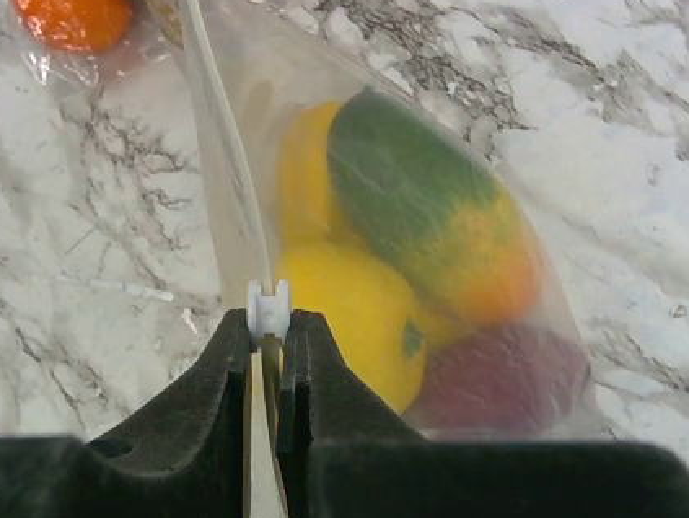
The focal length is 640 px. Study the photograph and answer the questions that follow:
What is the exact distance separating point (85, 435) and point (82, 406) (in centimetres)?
1.9

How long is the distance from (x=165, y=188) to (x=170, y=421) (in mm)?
366

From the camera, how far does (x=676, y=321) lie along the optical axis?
1.181ft

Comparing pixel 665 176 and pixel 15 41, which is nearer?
pixel 665 176

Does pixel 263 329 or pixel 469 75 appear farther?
pixel 469 75

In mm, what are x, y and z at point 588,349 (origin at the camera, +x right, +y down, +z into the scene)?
(135, 50, 365)

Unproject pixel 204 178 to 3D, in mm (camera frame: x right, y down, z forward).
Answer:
(-93, -54, 420)

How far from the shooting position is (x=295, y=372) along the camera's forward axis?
0.338ft

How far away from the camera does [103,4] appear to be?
411 mm

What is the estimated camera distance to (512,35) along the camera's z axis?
0.407 metres

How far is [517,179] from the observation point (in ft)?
1.278

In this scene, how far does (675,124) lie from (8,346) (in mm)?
447

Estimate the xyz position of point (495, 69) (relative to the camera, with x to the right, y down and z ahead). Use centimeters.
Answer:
(9.4, -11.9, 40.5)

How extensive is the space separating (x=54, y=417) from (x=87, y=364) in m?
0.041

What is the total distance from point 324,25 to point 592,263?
0.230 metres

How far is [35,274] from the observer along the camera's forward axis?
434 millimetres

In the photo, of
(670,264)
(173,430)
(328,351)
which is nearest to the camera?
(173,430)

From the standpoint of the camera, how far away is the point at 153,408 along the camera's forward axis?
88 millimetres

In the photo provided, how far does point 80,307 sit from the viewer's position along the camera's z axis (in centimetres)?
42.3

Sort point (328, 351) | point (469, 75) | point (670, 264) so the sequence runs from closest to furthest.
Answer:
point (328, 351) < point (670, 264) < point (469, 75)

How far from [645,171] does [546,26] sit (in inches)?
4.31

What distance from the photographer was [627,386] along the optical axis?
1.175ft

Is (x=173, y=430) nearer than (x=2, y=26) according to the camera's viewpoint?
Yes
